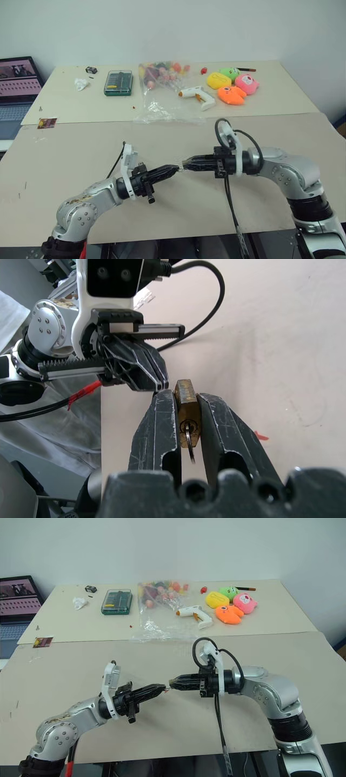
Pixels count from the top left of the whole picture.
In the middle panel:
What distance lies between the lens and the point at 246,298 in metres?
0.317

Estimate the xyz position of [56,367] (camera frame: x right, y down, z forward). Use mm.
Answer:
(-83, -15, 155)

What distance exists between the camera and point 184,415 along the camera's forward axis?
90mm

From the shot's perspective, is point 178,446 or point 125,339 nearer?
point 178,446

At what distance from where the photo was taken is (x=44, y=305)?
0.777 feet

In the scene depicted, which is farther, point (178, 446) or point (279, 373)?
point (279, 373)

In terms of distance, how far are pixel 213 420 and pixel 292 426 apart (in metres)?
0.131

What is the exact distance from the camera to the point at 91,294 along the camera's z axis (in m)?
0.168

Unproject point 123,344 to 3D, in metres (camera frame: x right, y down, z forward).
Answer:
(-0.032, -0.030, 0.150)

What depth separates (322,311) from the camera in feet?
0.758

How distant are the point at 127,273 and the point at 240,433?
0.494 feet

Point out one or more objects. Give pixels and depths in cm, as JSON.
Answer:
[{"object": "brass padlock", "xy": [186, 412], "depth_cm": 9.0}]

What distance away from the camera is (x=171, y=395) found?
0.090 m

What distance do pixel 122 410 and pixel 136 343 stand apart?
0.500ft

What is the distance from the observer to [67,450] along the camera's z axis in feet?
2.267

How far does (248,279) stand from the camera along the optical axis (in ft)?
1.144

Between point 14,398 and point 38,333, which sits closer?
point 38,333

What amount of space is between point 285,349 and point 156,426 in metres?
0.206
